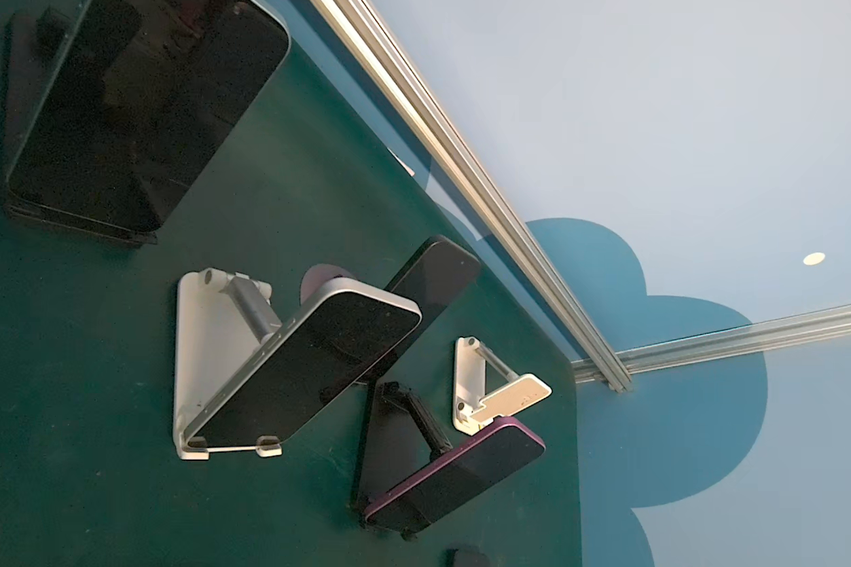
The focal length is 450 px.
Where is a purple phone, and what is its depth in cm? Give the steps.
Location: (505, 444)
Edge pixels: (377, 526), (529, 430)
Size in pixels = sqrt((529 - 377)**2 + (526 - 430)**2) = 180 px
Physical size ~ 14.8 cm
Depth = focal length * physical size / size in pixels = 450 * 14.8 / 180 = 37.0 cm
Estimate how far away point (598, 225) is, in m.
0.617
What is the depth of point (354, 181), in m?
0.462
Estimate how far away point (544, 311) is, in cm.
75.3
